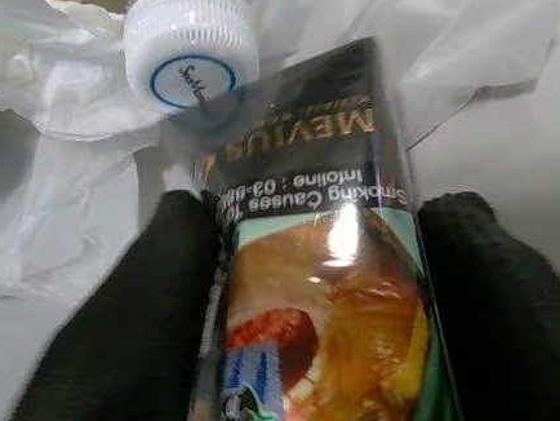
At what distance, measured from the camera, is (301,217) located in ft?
0.264

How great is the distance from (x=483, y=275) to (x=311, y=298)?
0.024m

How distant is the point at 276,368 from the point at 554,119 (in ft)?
0.251

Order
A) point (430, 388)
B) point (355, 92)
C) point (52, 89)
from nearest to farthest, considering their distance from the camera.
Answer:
point (430, 388), point (355, 92), point (52, 89)

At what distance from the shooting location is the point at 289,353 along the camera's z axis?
0.074 m

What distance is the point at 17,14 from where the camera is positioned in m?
0.106

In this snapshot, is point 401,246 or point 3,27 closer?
point 401,246

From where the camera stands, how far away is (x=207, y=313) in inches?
3.29

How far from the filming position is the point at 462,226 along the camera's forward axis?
0.278 feet

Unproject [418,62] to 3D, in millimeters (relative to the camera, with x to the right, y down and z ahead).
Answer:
(30, -32, 110)

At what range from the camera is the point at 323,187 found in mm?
81

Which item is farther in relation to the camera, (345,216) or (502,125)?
(502,125)

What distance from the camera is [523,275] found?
0.071m

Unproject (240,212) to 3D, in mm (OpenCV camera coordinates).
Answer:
(-7, 0, 87)

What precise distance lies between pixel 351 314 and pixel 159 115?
7.1 centimetres

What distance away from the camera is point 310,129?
8.9 centimetres

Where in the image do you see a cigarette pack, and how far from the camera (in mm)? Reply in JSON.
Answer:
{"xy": [321, 301], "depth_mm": 76}

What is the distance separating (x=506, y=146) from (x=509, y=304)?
50 millimetres
